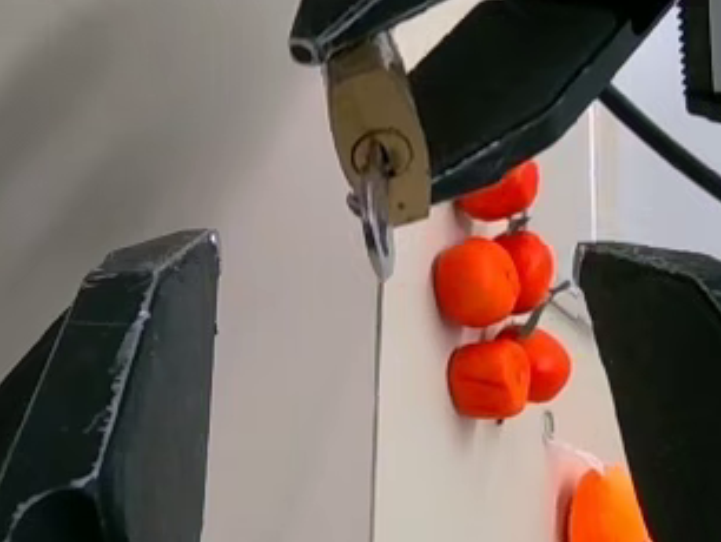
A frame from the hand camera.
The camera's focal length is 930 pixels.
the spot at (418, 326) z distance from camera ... 0.404 m
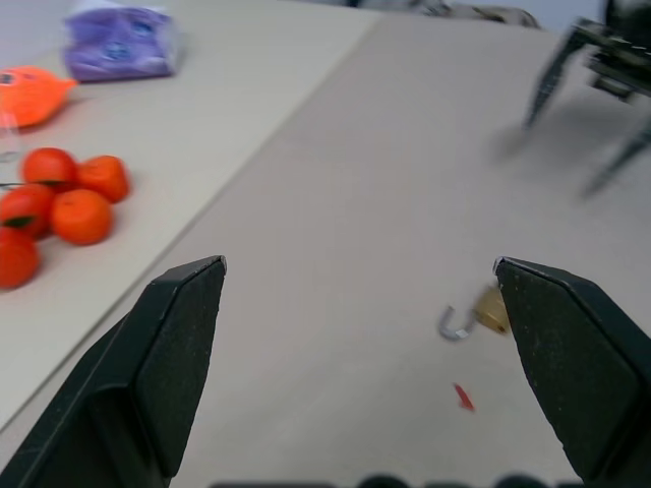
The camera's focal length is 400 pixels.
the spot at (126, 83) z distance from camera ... 0.457 m
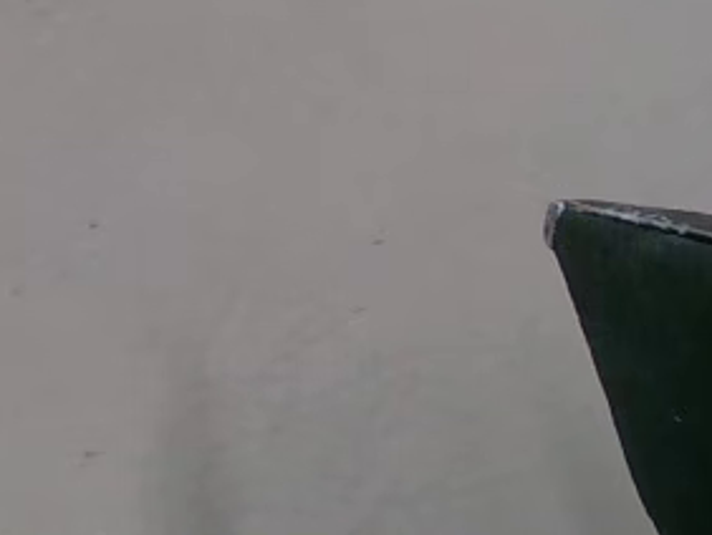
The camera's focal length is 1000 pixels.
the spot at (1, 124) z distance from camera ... 0.223 m
